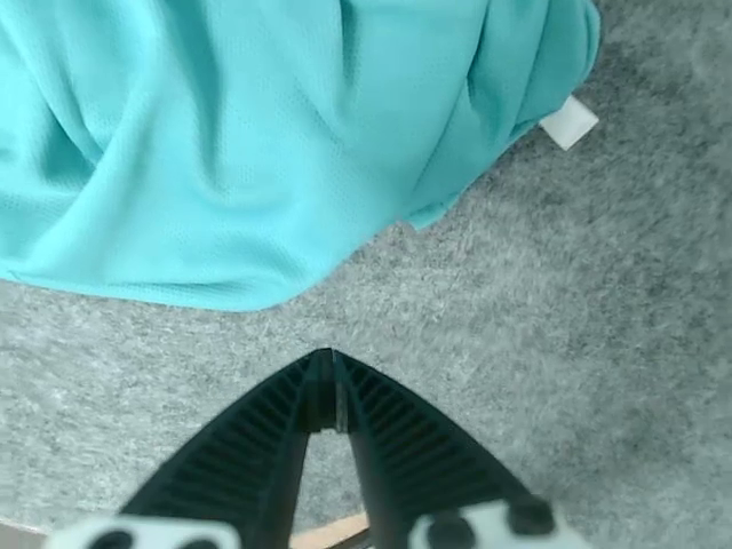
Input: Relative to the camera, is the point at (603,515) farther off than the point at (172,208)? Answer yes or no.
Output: Yes
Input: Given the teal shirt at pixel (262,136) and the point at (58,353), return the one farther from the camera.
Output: The more distant is the point at (58,353).
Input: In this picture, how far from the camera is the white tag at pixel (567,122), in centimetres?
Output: Depth: 15.9cm.
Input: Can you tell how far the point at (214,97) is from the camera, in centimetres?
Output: Maybe 14.4cm.
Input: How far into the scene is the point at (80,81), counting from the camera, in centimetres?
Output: Maybe 14.3cm.
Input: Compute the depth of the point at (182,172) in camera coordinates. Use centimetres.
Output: Estimated at 15.0cm.
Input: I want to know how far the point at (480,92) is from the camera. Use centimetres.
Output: Roughly 14.5cm.
